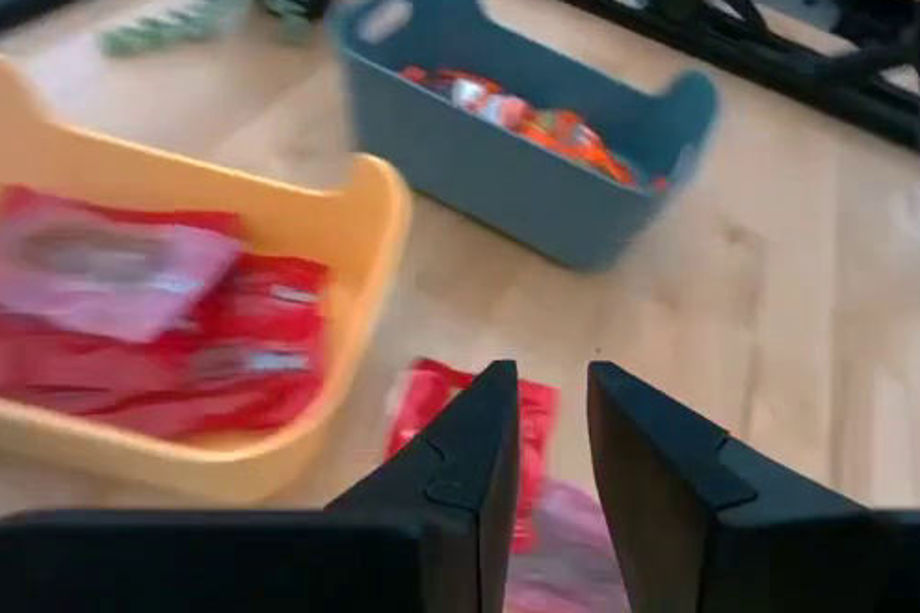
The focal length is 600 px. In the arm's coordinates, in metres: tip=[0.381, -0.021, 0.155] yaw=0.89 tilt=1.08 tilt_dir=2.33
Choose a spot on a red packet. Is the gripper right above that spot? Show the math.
Red packet: pixel (536, 431)
Going straight down, the gripper lands at: (438, 601)
Gap right in the image ≈ 0.036 m
Gap up in the image ≈ 0.067 m
Image right, in the arm's axes = (cos(yaw), sin(yaw)) = (cos(0.89), sin(0.89)) = (0.629, 0.777)
Image up, in the arm's axes = (-sin(yaw), cos(yaw)) = (-0.777, 0.629)
Move = gap right × image right + gap up × image up = 0.036 × (0.629, 0.777) + 0.067 × (-0.777, 0.629) = (-0.029, 0.070) m
Target = tip + move = (0.381, -0.021) + (-0.029, 0.070) = (0.352, 0.049) m
Length of the move = √((-0.029)² + 0.070²) = 0.076 m
Lined up (within 0.02 m)? 0.076 ≥ 0.02, so no
